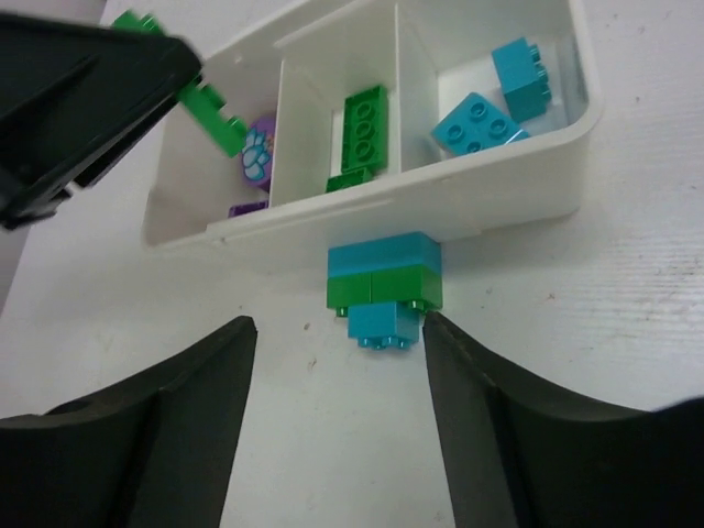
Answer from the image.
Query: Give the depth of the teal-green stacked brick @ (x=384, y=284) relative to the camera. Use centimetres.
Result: Roughly 25 centimetres
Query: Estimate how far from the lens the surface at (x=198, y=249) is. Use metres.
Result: Roughly 0.27 metres
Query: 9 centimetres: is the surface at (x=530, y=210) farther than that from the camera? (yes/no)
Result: Yes
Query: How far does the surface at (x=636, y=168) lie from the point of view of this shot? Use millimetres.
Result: Roughly 223 millimetres
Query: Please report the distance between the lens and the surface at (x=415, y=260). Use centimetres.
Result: Roughly 24 centimetres
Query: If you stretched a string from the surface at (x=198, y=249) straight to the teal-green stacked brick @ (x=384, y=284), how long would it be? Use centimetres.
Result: Roughly 12 centimetres
